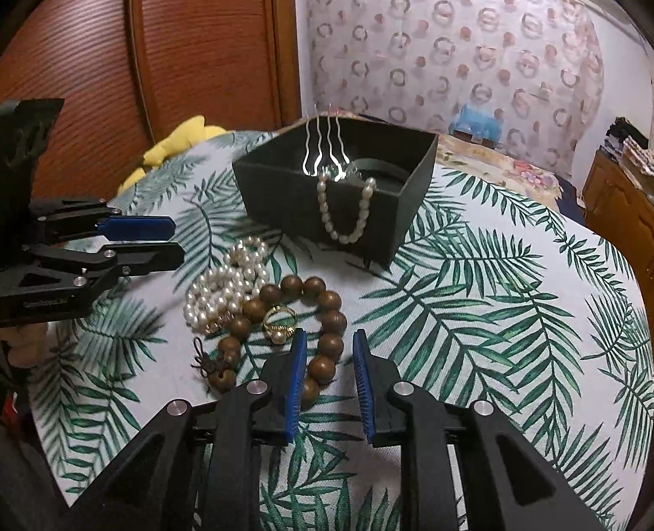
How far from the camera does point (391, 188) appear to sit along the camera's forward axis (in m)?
0.240

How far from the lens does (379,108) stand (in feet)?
5.984

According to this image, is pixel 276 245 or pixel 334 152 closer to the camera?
pixel 276 245

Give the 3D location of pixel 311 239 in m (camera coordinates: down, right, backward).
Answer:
(-0.019, -0.012, -0.195)

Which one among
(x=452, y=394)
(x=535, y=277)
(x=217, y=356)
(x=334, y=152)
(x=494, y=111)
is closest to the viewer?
(x=452, y=394)

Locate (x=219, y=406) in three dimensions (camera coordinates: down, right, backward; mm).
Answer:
(42, -33, -67)

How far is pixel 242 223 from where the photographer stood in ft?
0.719

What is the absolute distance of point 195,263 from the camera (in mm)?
190

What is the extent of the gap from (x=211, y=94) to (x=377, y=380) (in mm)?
1192

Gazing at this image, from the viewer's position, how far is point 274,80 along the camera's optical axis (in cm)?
110.8

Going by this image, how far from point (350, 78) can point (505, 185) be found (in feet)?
5.202

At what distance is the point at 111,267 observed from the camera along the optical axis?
104 mm

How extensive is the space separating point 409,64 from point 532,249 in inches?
78.32

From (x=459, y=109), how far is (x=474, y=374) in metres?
2.050

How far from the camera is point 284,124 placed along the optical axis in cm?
133.5

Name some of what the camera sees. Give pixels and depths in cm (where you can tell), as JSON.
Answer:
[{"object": "black box", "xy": [288, 198], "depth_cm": 17.5}, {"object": "silver hair fork", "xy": [320, 160], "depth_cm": 23.9}, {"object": "floral cover", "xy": [504, 169], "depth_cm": 93.9}, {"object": "pearl strand", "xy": [344, 238]}, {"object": "wooden bead bracelet", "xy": [327, 313]}, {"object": "gold ring", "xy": [280, 320]}]

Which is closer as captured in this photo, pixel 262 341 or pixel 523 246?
pixel 262 341

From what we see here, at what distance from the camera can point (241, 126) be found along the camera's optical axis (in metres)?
1.073
